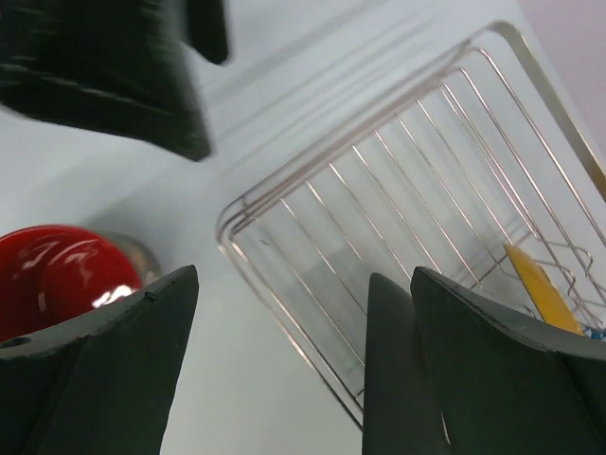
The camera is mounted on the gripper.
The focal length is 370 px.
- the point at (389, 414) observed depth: 22 centimeters
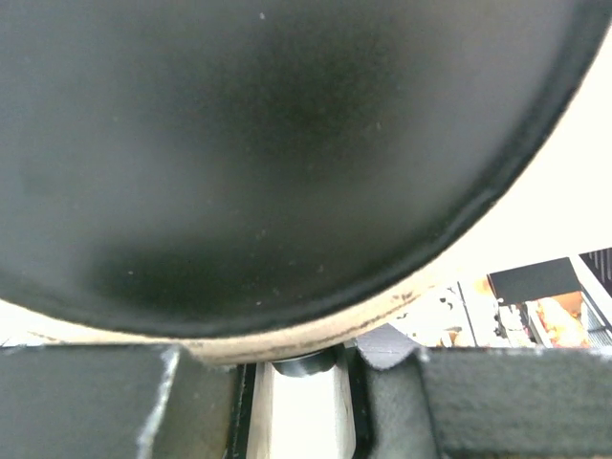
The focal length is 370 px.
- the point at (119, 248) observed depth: 7 centimeters
